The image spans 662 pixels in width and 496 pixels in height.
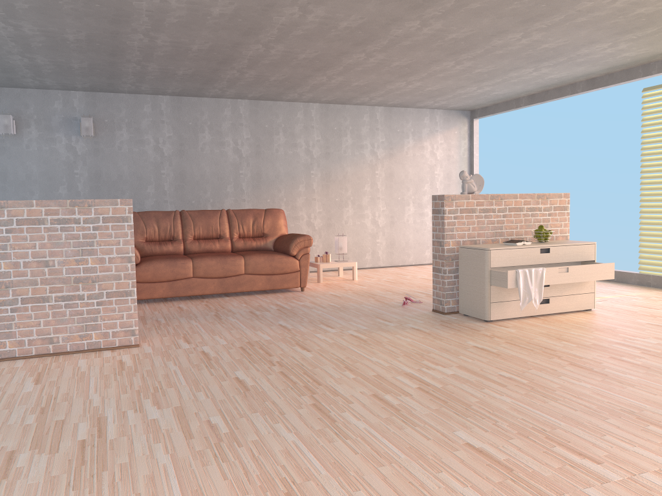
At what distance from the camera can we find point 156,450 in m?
2.34

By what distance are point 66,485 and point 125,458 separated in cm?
25

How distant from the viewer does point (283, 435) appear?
8.08 feet

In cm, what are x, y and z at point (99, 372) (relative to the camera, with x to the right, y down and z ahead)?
(-140, 76, 348)

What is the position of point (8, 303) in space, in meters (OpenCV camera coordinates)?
(-2.13, 0.37, 3.77)

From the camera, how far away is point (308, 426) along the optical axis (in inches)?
101

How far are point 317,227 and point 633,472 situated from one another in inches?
260

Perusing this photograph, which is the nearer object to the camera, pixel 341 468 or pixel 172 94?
pixel 341 468

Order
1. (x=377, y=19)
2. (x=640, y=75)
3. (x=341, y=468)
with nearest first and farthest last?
(x=341, y=468) → (x=377, y=19) → (x=640, y=75)

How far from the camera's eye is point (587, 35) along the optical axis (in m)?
5.17

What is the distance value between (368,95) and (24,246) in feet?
17.0

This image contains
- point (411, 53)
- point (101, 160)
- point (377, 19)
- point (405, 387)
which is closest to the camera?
point (405, 387)

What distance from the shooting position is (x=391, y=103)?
27.8 feet

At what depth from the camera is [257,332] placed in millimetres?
4501

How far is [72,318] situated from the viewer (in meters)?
3.93

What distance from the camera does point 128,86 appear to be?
6922 millimetres

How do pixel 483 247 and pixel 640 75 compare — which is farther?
pixel 640 75

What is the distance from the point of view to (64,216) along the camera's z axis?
3870 millimetres

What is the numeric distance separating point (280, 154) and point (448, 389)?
5.71 metres

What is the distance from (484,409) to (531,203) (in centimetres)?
309

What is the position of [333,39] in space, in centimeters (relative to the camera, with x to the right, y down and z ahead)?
(2, -187, 515)

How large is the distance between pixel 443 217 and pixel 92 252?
9.32 feet

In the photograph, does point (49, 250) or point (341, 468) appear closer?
point (341, 468)
